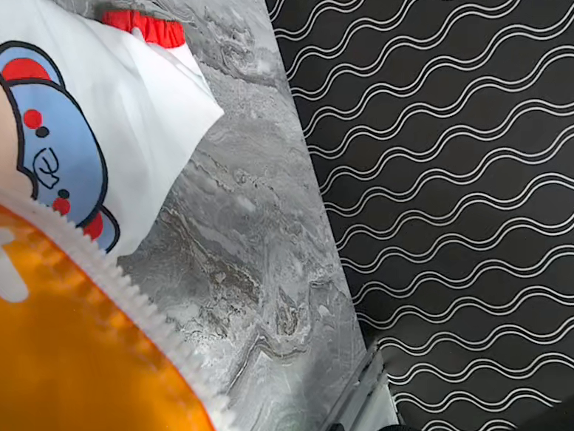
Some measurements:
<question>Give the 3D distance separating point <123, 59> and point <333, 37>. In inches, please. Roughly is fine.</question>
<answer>Approx. 17 in</answer>
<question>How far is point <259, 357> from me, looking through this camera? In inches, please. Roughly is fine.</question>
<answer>Approx. 18 in</answer>
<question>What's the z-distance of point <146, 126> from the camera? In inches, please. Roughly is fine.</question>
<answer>Approx. 13 in</answer>
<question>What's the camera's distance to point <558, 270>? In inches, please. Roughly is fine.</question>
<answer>Approx. 25 in</answer>
